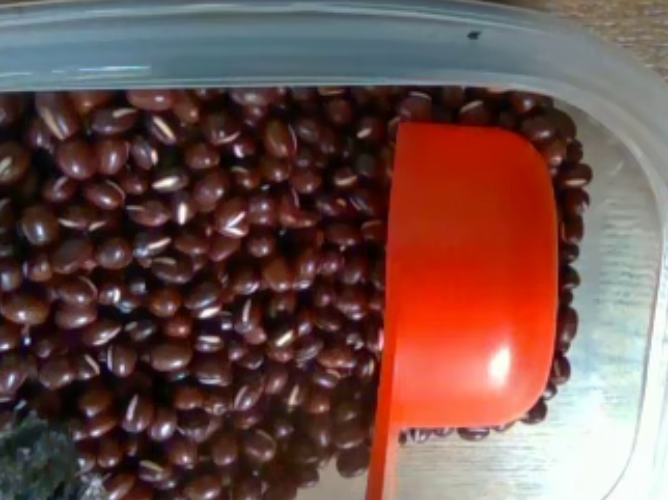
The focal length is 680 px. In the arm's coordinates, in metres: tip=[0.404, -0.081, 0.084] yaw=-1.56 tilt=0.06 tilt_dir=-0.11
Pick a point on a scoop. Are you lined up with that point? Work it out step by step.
Scoop: pixel (469, 258)
Going straight down, the gripper lands at: (410, 372)
Gap right in the image: about 0.009 m
Gap up in the image: about 0.019 m
Image right, in the arm's axes = (cos(yaw), sin(yaw)) = (cos(-1.56), sin(-1.56)) = (0.011, -1.000)
Image up, in the arm's axes = (-sin(yaw), cos(yaw)) = (1.000, 0.011)
Move = gap right * image right + gap up * image up = 0.009 * (0.011, -1.000) + 0.019 * (1.000, 0.011) = (0.019, -0.009) m
Goal = tip + move = (0.404, -0.081) + (0.019, -0.009) = (0.423, -0.090) m
Length of the move = sqrt(0.019^2 + (-0.009)^2) = 0.021 m
Lined up (within 0.02 m)? 0.021 >= 0.02, so no
